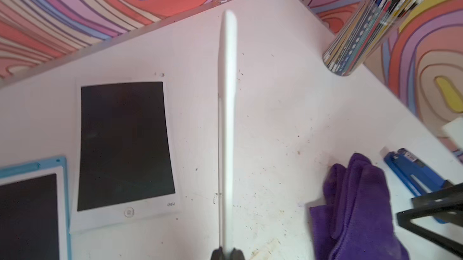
Operator: Suppose someone pokes the purple cloth at (360, 251) so it slides right in the picture; does it go toward the centre or away from the centre of the frame?
Robot: Away from the centre
Operator: Which half, top or bottom, does the purple cloth at (360, 251) occupy after the frame is given a three-quarter turn clockwise?
Robot: Top
